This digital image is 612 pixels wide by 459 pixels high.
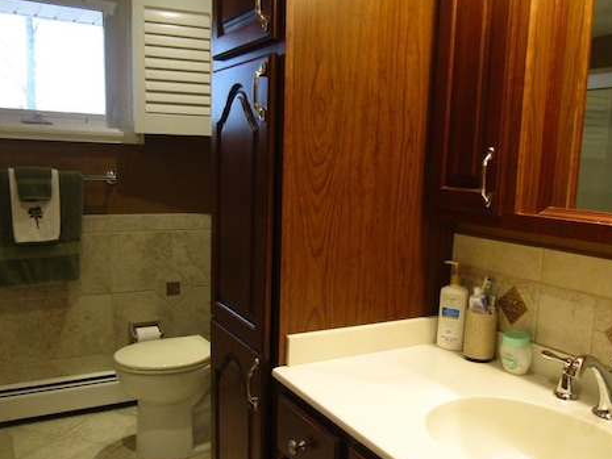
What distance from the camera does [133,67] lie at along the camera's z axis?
2805mm

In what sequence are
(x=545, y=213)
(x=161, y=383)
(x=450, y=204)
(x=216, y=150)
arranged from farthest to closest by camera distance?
(x=161, y=383) > (x=216, y=150) > (x=450, y=204) > (x=545, y=213)

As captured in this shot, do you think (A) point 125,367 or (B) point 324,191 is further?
(A) point 125,367

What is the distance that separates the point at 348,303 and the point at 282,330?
184mm

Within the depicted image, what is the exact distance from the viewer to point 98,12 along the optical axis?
9.51ft

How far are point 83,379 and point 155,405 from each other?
26.0 inches

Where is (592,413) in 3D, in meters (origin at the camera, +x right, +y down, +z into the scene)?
(0.58, 0.37, 1.11)

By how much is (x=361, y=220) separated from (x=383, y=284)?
19 cm

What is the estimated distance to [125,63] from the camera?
9.58 feet

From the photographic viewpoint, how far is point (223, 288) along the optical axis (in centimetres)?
168

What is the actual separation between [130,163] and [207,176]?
39 cm

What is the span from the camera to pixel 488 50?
1.25 metres

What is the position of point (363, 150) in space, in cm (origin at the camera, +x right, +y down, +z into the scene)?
(14, -19, 138)

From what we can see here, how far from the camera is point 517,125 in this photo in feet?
3.90

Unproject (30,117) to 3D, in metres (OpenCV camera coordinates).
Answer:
(-1.30, -0.53, 2.80)

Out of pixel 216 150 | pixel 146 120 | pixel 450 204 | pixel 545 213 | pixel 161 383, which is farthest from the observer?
pixel 146 120

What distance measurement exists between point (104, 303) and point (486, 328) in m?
2.13

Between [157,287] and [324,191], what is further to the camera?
[157,287]

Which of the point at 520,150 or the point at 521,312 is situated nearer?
the point at 520,150

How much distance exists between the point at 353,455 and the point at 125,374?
62.6 inches

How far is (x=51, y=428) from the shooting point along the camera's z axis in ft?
9.08

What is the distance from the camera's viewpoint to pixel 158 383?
2370 millimetres

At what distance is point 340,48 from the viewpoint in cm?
132
